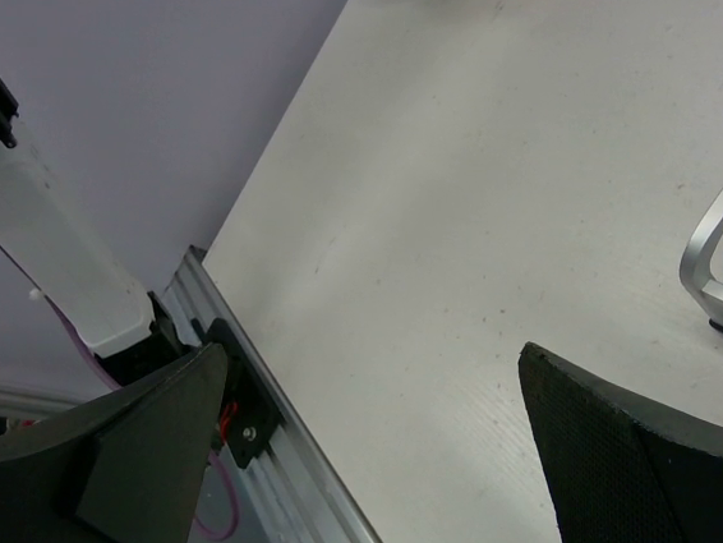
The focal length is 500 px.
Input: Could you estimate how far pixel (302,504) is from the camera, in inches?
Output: approximately 17 inches
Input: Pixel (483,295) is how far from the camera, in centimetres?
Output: approximately 37 centimetres
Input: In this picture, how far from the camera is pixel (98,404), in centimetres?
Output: approximately 9 centimetres
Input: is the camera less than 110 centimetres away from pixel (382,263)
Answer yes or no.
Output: yes
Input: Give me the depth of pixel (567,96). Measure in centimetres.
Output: approximately 37 centimetres
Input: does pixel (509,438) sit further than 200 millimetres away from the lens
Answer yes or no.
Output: yes
